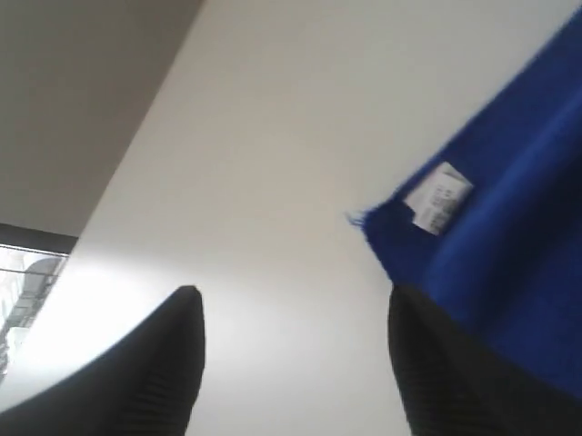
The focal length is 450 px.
The remaining forward travel before the fingers are even with the white tag located at column 438, row 210 is 8.0 cm.
To grasp the white tag located at column 438, row 210, the jaws have to slide right.
To be level with the towel located at column 509, row 246, the gripper must still advance 5.1 cm.
To be in line with the towel located at column 509, row 246, the fingertips should slide 8.1 cm to the right.
